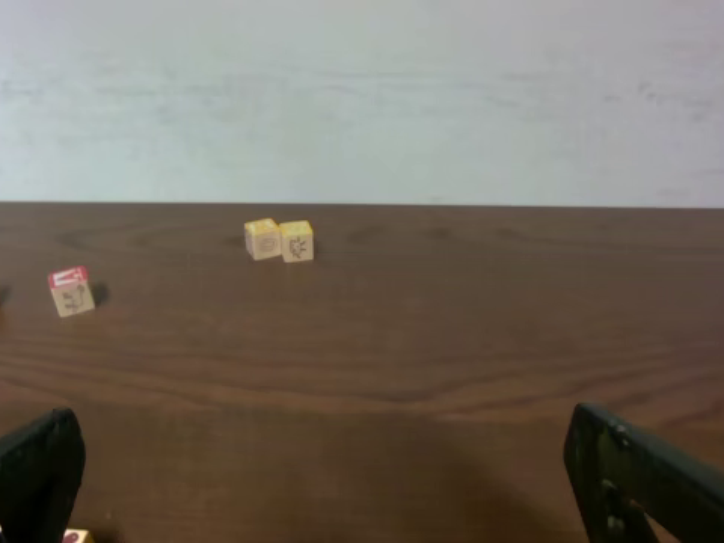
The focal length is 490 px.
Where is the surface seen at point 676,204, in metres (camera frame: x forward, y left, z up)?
(0.617, -0.372, 0.080)

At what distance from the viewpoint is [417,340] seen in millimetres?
387

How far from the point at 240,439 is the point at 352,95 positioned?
0.387 meters

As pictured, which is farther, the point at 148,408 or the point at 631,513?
the point at 148,408

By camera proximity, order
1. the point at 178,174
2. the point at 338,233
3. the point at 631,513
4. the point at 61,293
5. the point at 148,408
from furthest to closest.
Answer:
the point at 178,174 > the point at 338,233 > the point at 61,293 > the point at 148,408 > the point at 631,513

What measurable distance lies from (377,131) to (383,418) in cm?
34.9

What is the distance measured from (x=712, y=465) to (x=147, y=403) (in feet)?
1.139

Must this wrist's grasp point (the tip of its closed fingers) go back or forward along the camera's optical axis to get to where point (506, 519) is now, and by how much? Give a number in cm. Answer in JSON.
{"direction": "forward", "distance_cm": 16.9}

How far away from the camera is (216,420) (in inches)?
12.13

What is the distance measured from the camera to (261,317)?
1.323 ft

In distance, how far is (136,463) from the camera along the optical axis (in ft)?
0.908

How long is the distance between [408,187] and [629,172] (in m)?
0.255

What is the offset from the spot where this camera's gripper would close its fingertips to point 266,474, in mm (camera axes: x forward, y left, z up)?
(182, 46, -82)

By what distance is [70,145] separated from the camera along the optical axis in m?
0.558

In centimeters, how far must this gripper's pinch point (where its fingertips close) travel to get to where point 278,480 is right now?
20.3

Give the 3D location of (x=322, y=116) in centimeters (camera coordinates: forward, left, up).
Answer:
(54.7, 4.6, 17.4)

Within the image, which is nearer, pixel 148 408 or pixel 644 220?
pixel 148 408

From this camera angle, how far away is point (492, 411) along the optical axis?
12.89 inches

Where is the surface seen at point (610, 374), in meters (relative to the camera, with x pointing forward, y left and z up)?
(0.363, -0.174, -0.073)

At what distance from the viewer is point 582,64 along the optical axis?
532 mm

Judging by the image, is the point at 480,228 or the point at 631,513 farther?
the point at 480,228

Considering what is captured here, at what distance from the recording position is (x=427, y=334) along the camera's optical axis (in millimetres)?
395

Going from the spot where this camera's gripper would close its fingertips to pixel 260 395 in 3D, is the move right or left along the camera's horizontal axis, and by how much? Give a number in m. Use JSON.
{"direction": "left", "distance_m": 0.060}

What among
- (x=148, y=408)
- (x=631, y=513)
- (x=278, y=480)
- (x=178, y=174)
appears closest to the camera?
(x=631, y=513)

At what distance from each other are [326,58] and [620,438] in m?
0.508

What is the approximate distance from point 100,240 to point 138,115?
0.501 ft

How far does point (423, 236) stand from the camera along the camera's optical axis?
21.33 inches
